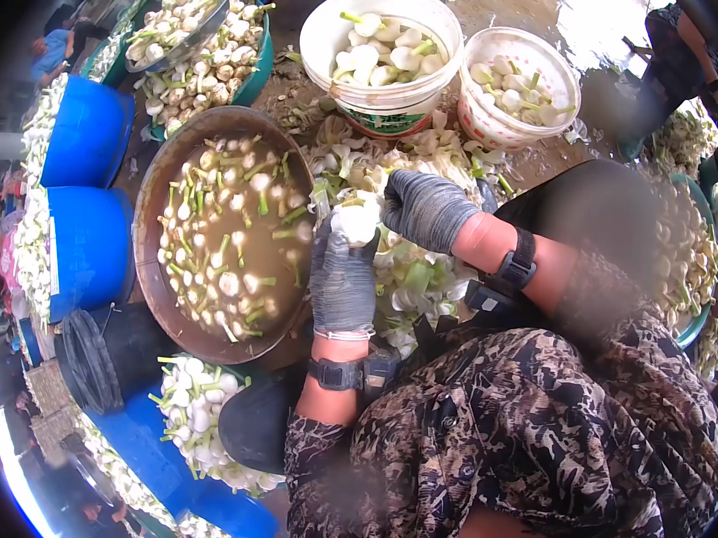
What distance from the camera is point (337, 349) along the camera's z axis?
11.95 inches

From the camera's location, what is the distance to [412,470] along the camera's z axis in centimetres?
18.3

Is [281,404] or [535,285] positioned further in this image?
[281,404]

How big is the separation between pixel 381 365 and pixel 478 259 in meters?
0.154

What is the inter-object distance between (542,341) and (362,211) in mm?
235

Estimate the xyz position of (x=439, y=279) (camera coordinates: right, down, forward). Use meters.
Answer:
(0.163, 0.021, 0.545)

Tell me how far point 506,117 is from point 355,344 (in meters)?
0.451

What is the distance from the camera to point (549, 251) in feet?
0.775

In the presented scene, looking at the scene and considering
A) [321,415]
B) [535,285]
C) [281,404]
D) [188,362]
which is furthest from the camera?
[188,362]

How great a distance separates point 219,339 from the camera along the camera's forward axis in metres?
0.689

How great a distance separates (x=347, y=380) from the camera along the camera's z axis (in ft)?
0.989

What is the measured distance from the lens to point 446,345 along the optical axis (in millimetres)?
339

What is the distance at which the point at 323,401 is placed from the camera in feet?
0.981

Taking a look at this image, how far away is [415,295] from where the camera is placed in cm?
54.6

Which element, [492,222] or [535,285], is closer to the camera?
[535,285]

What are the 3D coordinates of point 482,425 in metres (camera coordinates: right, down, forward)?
(0.098, 0.126, 0.179)

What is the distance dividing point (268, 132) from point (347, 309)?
505 mm

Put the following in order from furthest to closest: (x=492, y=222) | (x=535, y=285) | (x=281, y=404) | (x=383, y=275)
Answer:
1. (x=383, y=275)
2. (x=281, y=404)
3. (x=492, y=222)
4. (x=535, y=285)

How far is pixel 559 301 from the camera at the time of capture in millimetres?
228

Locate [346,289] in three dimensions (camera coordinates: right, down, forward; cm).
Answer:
(-1.3, 2.2, 29.9)

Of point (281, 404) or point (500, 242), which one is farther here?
point (281, 404)

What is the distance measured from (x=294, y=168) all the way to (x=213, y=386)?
1.940 ft

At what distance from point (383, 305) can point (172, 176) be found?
0.714 meters
